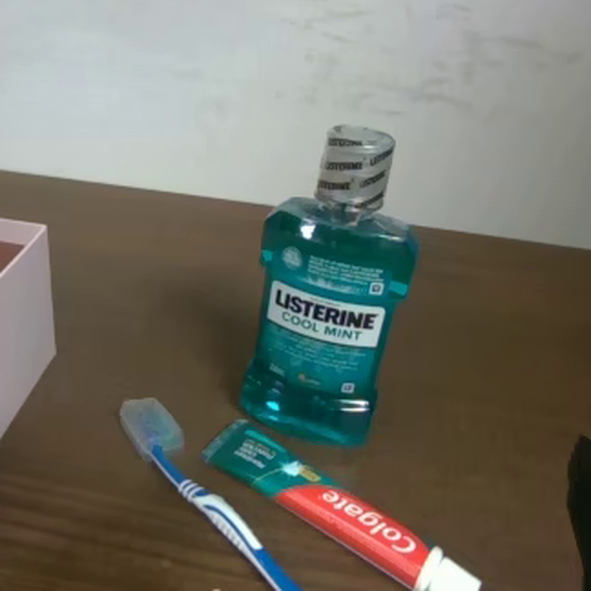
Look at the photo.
Aiming the tool tip at the toothpaste tube at pixel 411,557 without moving forward requires 74 mm to the right and 153 mm down.
Of the toothbrush at pixel 146,420 and the teal mouthwash bottle at pixel 338,247, the one closer to the gripper's fingertips is the teal mouthwash bottle.
The forward offset of the toothpaste tube at pixel 411,557 from the gripper's fingertips along the gripper's axis is 109 mm.
